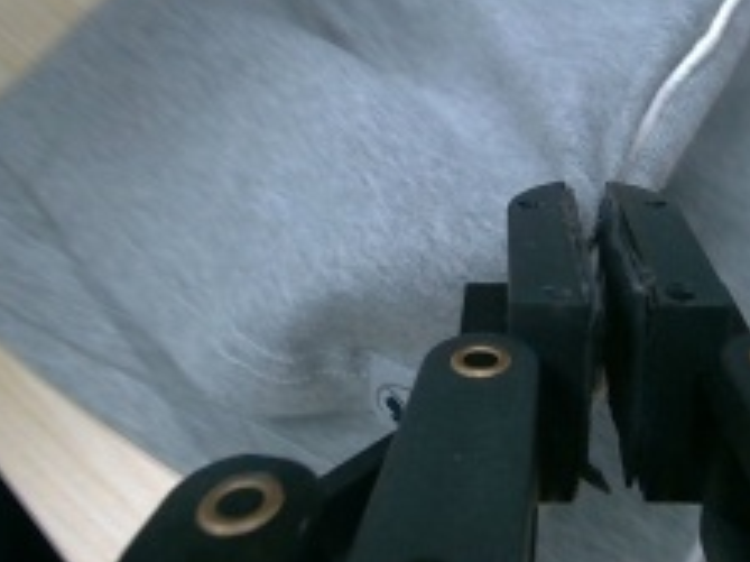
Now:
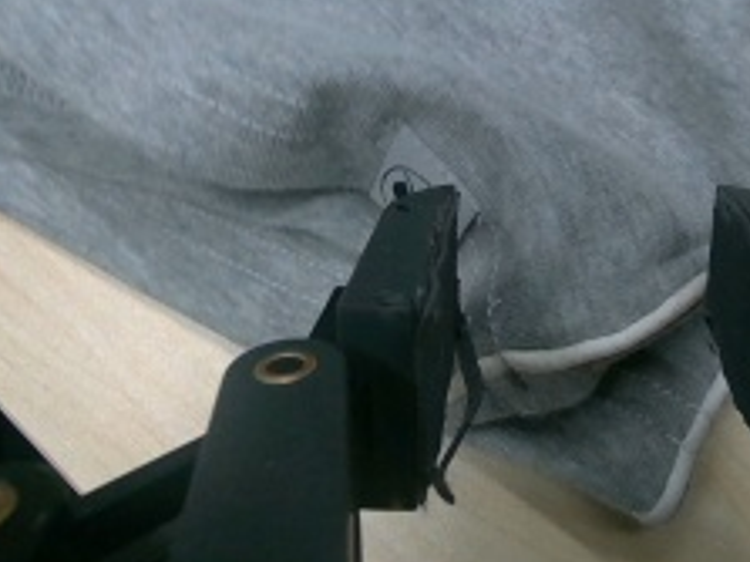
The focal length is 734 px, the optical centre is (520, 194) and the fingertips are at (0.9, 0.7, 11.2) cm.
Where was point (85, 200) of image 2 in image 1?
[177, 418]
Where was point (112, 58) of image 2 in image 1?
[186, 318]
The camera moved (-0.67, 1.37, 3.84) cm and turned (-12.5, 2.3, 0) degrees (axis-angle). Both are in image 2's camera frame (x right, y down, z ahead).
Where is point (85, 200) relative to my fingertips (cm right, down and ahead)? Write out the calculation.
Match in image 1: (177, 418)
Lens distortion: small
Without the rotation = (177, 418) rotated by (12.5, -2.3, 0) degrees = (155, 254)
Shift in x = 155 - 85 = 70 px
Pixels from centre = 155 - 520 = -365 px
Depth = (focal length × move right - pixels from centre × move ahead) / shift = (734 × (-0.67) - (-365) × 3.84) / 70 = (-491.78 - (-1401.6)) / 70 = 909.82 / 70 = 13.0 cm
Right of the camera = (x - centre x) × depth / focal length = (85 - 520) × 13.0 / 734 = -7.7 cm
Down from the camera = (y - centre y) × depth / focal length = (200 - 194) × 13.0 / 734 = 0.1 cm
Offset = (right, down, depth) - fingertips = (-7.7, 0.1, 13.0) - (0.9, 0.7, 11.2) = (-8.6, -0.6, 1.8) cm
Between the fingers? no
